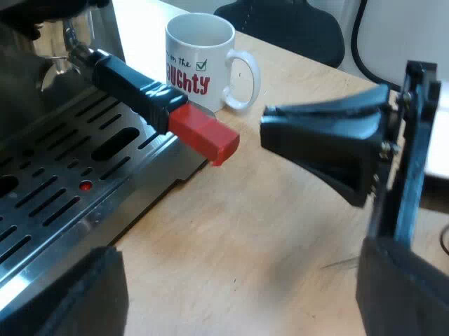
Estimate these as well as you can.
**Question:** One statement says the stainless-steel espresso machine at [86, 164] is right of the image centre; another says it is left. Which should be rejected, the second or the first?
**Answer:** the first

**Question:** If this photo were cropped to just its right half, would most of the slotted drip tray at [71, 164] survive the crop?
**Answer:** no

